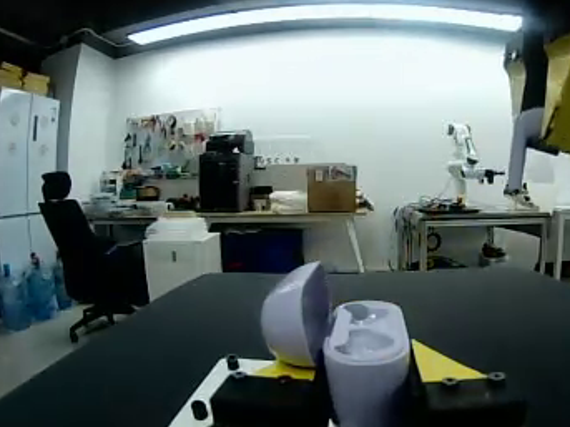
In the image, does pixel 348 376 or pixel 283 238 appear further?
pixel 283 238

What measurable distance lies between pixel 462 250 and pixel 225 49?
9.962 feet

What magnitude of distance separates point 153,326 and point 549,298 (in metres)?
0.57

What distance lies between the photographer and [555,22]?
79 millimetres

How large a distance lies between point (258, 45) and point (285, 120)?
862 mm

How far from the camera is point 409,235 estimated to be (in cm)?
245.3

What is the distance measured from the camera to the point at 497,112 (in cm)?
270.9

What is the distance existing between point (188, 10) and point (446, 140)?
114.14 inches

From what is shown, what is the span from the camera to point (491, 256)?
263.9 centimetres

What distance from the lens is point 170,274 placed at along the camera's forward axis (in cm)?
217.7

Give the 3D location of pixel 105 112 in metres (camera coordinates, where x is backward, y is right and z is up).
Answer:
(-3.560, -2.135, 1.117)

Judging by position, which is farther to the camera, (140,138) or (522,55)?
(140,138)

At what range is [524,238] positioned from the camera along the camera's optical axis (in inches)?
104.17

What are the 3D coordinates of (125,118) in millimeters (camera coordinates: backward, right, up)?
(-3551, -1837, 1017)

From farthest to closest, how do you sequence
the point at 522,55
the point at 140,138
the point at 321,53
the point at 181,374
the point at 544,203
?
1. the point at 140,138
2. the point at 321,53
3. the point at 544,203
4. the point at 181,374
5. the point at 522,55

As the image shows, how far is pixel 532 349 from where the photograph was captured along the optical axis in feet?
0.91

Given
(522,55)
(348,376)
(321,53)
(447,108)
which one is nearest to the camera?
(348,376)

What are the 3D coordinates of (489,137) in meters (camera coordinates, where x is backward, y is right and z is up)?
(-2.732, 1.819, 0.713)

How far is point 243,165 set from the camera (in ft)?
9.20

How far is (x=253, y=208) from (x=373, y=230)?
1.05 meters

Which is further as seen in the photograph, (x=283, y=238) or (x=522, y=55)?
(x=283, y=238)

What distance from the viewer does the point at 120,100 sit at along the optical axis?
3575 mm

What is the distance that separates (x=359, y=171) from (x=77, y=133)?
2.90 m
